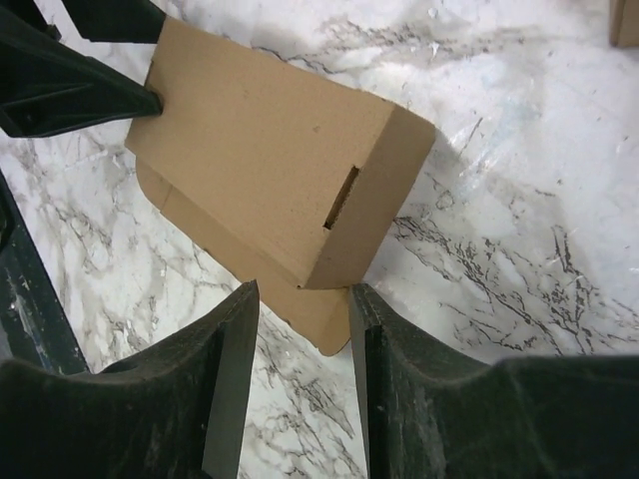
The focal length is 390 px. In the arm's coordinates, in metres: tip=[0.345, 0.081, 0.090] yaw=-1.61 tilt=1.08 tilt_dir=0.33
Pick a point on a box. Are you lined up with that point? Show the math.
Box: at (283, 167)
Where the gripper would land if lowered straight down: (387, 284)
Error right in the image ≈ -0.028 m
Error up in the image ≈ 0.056 m
Image right, in the arm's axes = (cos(yaw), sin(yaw)) = (cos(-1.61), sin(-1.61)) = (-0.039, -0.999)
Image up, in the arm's axes = (-sin(yaw), cos(yaw)) = (0.999, -0.039)
Move = error right × image right + error up × image up = -0.028 × (-0.039, -0.999) + 0.056 × (0.999, -0.039) = (0.057, 0.026) m
Goal = tip + move = (0.345, 0.081) + (0.057, 0.026) = (0.402, 0.107) m
Length of the move = √(0.057² + 0.026²) = 0.063 m
Lined up (within 0.02 m)? 0.063 ≥ 0.02, so no
